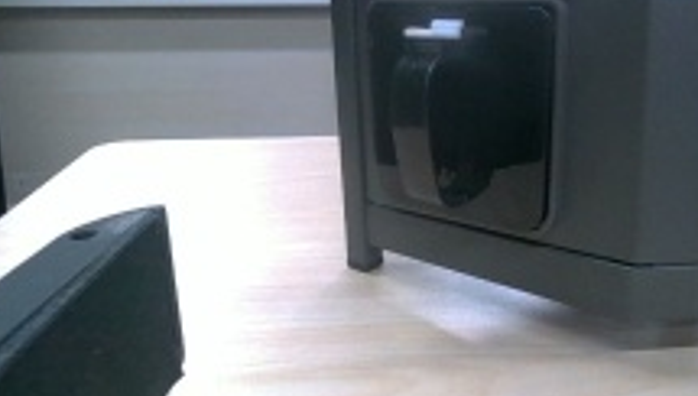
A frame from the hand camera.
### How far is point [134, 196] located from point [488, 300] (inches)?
11.1 inches.

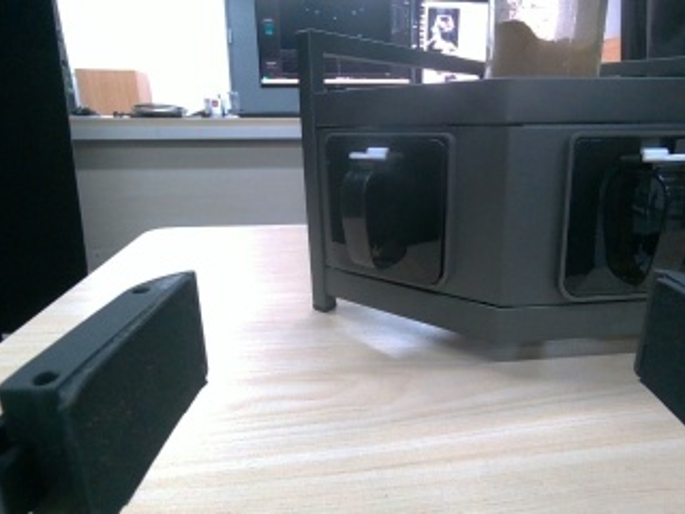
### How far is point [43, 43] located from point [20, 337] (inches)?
46.1 inches.

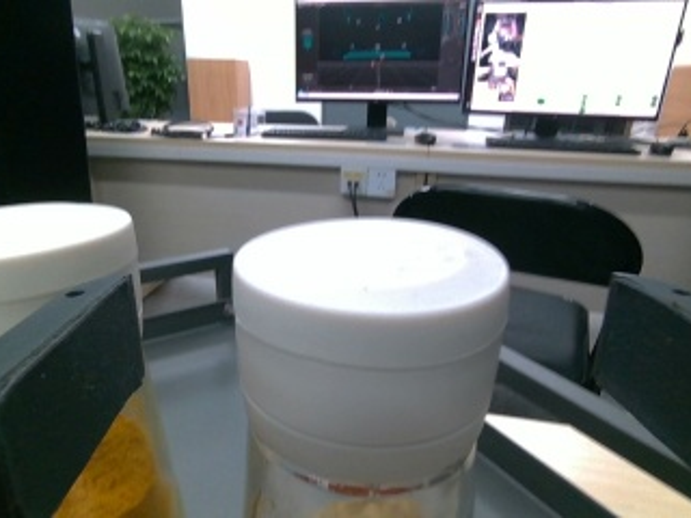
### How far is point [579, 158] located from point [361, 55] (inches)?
32.9 inches.

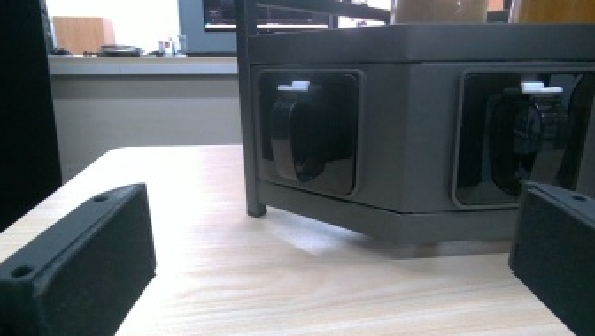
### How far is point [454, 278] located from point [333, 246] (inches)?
3.6 inches.

